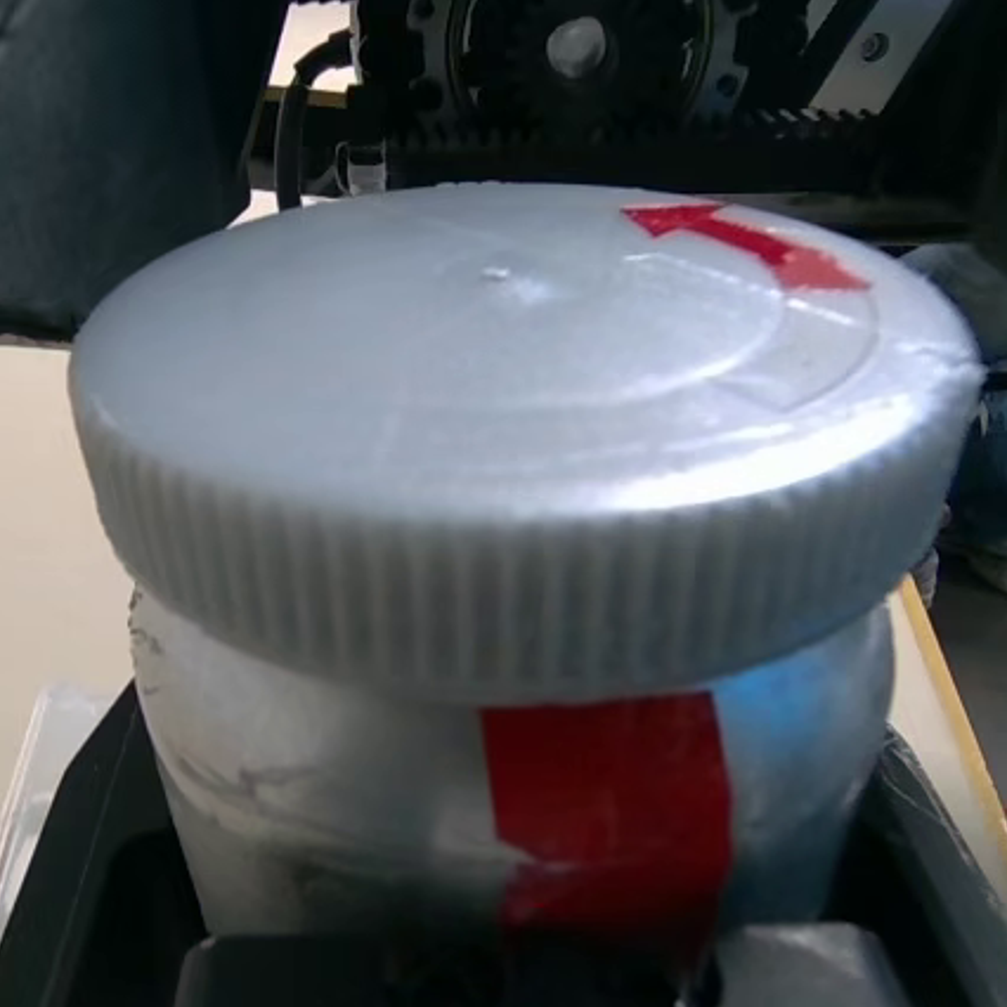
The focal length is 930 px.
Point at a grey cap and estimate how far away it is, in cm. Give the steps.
Location: (469, 443)
Edges: (81, 443), (958, 443)
Size in pixels = 958 - 81 = 877 px
True size ≈ 5.6 cm
Distance from the camera = focal length × true size / size in pixels = 930 × 5.6 / 877 = 5.9 cm
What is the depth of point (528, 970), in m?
0.059
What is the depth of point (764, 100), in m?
0.117
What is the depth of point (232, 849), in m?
0.070
